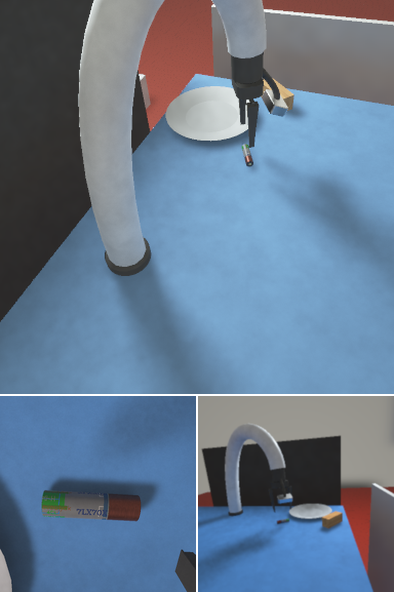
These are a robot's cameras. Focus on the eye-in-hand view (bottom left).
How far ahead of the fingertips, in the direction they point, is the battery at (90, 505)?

5.0 centimeters

